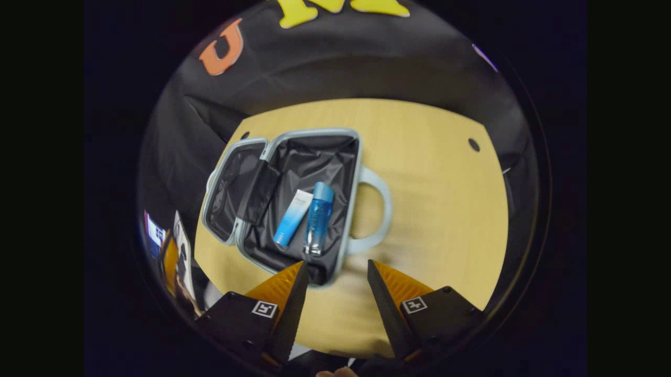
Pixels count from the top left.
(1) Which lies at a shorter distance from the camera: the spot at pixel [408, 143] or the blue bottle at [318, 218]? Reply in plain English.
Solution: From the camera's viewpoint, the closer of the spot at pixel [408, 143] and the blue bottle at [318, 218] is the blue bottle at [318, 218].
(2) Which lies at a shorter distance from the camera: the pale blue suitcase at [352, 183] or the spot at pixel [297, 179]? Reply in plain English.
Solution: From the camera's viewpoint, the closer of the pale blue suitcase at [352, 183] and the spot at pixel [297, 179] is the pale blue suitcase at [352, 183].
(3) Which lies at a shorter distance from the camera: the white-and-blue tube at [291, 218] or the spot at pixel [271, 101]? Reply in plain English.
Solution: From the camera's viewpoint, the closer of the white-and-blue tube at [291, 218] and the spot at pixel [271, 101] is the white-and-blue tube at [291, 218].
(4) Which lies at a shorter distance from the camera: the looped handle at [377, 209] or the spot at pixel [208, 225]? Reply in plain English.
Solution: From the camera's viewpoint, the closer of the looped handle at [377, 209] and the spot at pixel [208, 225] is the looped handle at [377, 209].
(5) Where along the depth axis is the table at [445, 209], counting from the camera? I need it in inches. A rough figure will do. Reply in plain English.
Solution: The table at [445, 209] sits 12 in from the camera.
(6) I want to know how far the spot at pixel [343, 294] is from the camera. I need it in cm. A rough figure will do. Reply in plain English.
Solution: The camera is separated from the spot at pixel [343, 294] by 29 cm.
